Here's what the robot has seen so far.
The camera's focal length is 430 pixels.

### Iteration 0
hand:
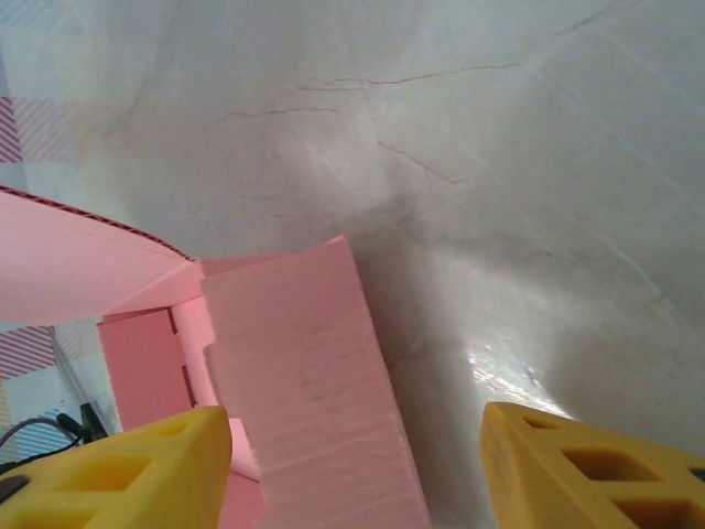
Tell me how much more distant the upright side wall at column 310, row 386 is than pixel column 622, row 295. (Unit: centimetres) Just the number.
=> 2.5

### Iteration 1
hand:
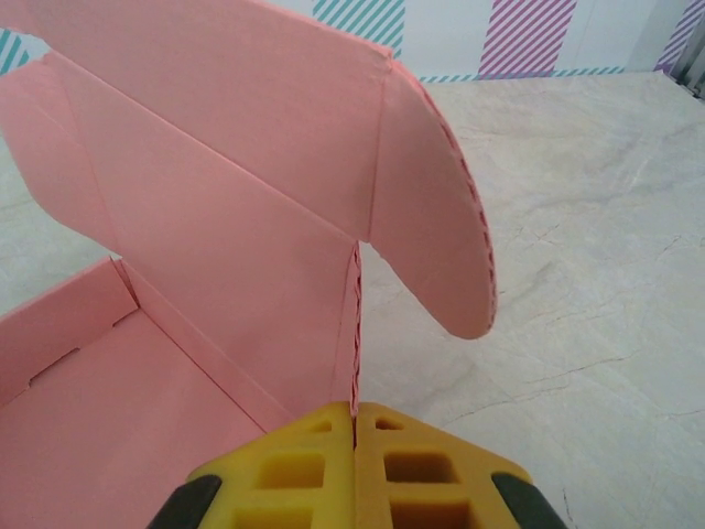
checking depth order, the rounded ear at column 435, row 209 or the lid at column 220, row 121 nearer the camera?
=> rounded ear

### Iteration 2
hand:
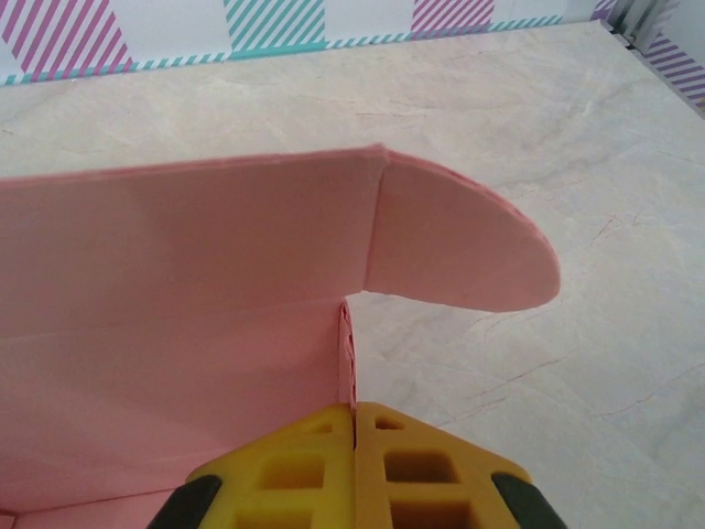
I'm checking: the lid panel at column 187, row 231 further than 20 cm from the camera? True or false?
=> false
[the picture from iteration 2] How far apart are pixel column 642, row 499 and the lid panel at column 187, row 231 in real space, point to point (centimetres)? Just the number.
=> 23.2
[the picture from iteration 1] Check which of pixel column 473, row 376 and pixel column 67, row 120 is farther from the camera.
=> pixel column 473, row 376

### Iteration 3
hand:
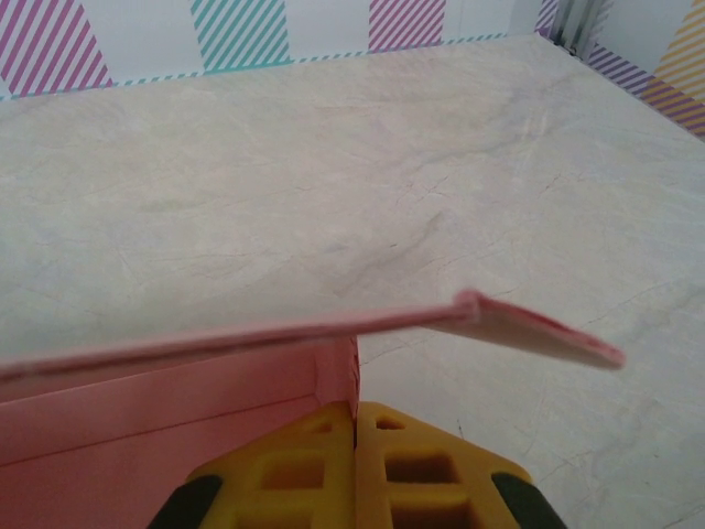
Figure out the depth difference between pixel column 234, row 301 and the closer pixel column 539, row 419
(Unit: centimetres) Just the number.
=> 4.1
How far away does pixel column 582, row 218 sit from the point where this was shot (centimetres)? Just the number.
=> 27.8
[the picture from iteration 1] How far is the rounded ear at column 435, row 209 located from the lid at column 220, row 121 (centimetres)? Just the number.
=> 5.6
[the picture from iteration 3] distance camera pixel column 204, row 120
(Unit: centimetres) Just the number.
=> 35.2
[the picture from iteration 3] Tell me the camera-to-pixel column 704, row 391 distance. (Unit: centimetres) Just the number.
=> 19.9
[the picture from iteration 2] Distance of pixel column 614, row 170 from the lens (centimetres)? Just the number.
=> 31.7
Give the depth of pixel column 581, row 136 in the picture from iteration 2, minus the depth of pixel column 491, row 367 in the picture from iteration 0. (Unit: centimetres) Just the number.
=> 23.0
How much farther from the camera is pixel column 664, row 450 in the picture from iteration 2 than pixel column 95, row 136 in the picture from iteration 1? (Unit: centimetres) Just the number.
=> 5.5
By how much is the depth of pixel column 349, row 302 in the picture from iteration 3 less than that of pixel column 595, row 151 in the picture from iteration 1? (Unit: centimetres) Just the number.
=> 12.7
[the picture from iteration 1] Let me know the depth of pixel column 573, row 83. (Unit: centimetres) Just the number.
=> 43.6
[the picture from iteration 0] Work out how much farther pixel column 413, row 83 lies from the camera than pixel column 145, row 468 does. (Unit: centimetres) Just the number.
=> 4.1
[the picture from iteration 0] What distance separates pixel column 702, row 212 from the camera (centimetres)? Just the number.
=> 7.2
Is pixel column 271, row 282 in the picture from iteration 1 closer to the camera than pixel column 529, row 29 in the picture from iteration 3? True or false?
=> true
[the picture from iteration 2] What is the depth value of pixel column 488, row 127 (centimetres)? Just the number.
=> 33.8
